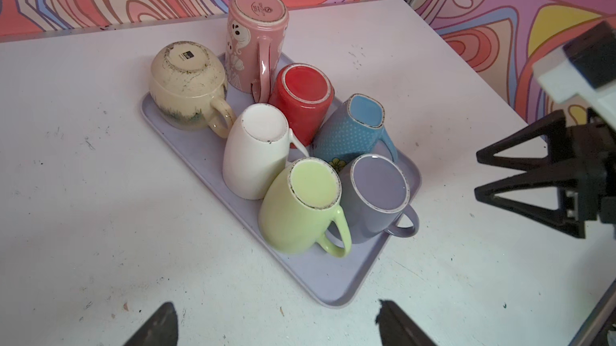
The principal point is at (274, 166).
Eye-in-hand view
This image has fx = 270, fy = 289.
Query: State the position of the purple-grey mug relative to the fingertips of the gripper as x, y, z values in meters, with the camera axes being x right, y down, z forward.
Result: (0.113, -0.026, 0.216)
